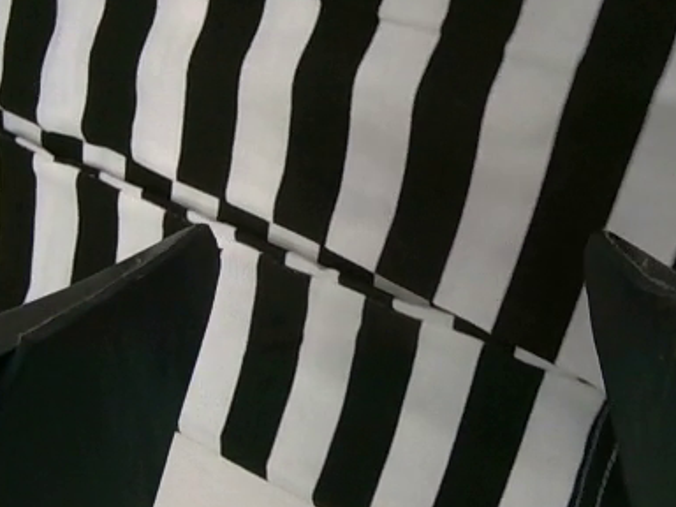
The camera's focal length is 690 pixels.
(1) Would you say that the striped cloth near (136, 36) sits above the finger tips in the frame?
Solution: Yes
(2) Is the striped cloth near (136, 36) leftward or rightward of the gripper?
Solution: Left
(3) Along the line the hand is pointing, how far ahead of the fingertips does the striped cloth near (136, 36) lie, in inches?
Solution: 3.7 inches
